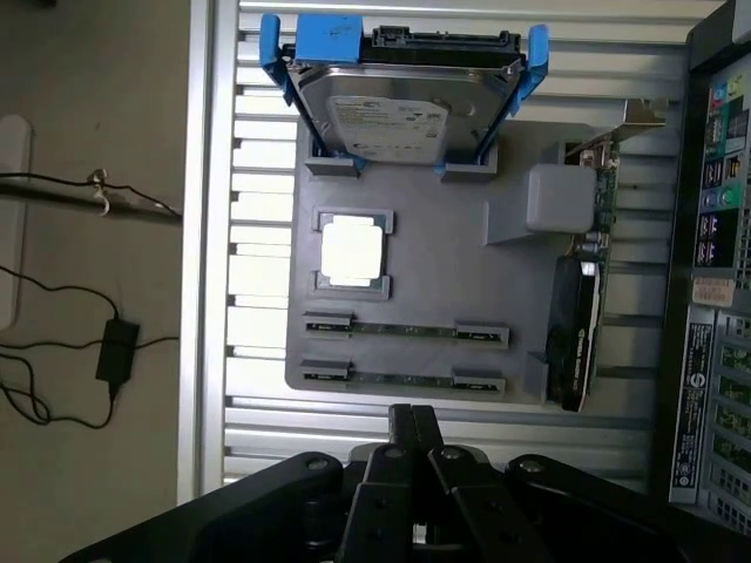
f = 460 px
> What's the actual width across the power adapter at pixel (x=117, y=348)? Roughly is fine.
9 centimetres.
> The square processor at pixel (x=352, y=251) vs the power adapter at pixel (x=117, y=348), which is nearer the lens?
The square processor.
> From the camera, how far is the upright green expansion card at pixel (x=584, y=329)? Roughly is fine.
26 centimetres.
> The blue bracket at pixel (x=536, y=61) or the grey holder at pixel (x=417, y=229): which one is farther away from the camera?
The grey holder.
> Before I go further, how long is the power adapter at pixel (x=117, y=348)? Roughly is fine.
19 centimetres.
